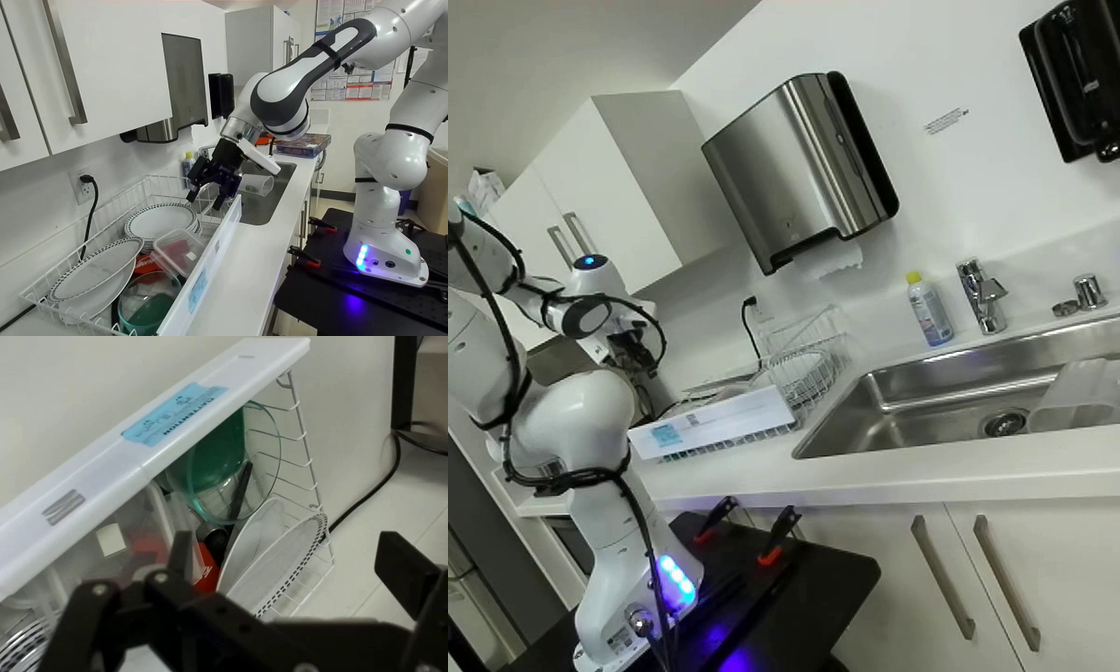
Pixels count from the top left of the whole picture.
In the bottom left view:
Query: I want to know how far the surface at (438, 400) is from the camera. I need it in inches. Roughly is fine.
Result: 27 inches
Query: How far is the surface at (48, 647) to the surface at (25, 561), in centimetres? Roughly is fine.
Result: 17 centimetres
